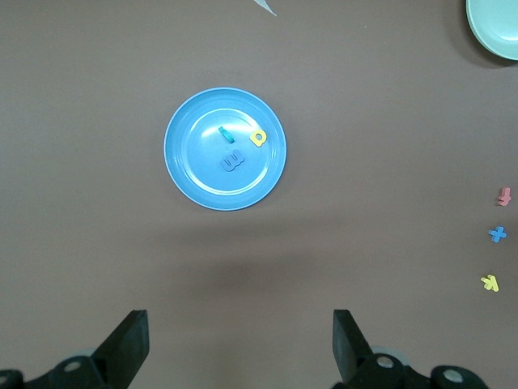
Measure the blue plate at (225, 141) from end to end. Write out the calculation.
Real size ≈ 19.7 cm
Edges: (225, 87), (225, 210)
Apparent size = 210 - 87 = 123 px
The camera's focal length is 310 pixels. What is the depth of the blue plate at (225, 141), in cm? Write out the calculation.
Depth = focal length × real size / apparent size = 310 × 19.7 / 123 = 49.7 cm
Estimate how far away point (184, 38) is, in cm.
50.2
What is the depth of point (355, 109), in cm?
53.0
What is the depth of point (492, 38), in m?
0.514
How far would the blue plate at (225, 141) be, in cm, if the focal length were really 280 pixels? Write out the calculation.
Depth = focal length × real size / apparent size = 280 × 19.7 / 123 = 44.8 cm
